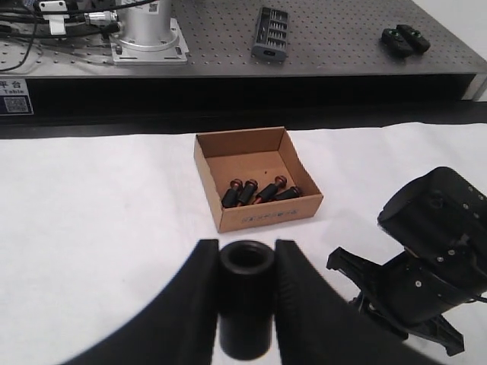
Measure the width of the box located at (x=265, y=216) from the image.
Around 15.7 centimeters across.
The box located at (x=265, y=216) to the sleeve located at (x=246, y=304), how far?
Roughly 41.3 centimeters.
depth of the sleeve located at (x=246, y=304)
10.5 centimeters, roughly.
